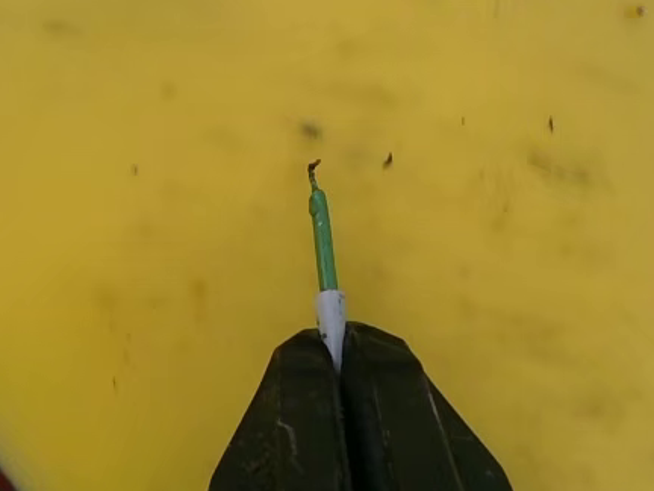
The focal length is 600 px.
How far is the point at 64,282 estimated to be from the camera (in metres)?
0.116

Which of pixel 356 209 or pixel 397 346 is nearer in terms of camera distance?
pixel 397 346

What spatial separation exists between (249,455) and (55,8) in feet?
0.373

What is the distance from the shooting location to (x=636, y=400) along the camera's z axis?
13.5cm

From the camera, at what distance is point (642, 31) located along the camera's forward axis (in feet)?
0.540

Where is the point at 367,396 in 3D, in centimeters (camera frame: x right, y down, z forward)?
(0.5, 1.9, 7.5)

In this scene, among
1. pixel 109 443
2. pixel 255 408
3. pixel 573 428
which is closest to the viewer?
pixel 255 408

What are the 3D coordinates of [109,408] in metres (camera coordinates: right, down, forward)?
(-0.042, 0.032, 0.111)

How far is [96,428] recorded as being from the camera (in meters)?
0.109

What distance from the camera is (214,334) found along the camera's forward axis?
0.390ft

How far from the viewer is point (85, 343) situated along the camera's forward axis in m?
0.113

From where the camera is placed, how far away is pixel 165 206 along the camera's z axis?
124 mm

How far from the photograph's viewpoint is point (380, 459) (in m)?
0.066

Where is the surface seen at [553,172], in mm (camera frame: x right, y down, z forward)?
(53, -17, 147)

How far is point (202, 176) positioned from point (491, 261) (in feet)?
0.220

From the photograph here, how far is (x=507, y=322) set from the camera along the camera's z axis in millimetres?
134

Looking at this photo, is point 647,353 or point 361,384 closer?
point 361,384

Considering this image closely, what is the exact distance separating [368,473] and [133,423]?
0.061 metres

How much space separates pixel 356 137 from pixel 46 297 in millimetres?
75

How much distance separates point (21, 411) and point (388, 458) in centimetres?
7.8

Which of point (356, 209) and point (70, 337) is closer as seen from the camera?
point (70, 337)

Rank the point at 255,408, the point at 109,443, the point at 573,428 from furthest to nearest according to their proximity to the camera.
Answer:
the point at 573,428, the point at 109,443, the point at 255,408

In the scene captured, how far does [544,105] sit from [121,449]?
12.5 cm
